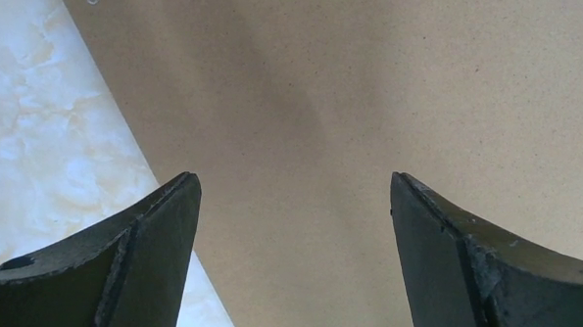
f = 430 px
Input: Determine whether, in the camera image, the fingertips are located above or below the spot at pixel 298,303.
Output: above
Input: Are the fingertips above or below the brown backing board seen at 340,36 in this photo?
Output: below
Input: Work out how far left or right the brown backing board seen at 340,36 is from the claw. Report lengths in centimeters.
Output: 2.0 centimeters right
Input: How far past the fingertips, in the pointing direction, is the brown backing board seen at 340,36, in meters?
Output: roughly 0.063 meters
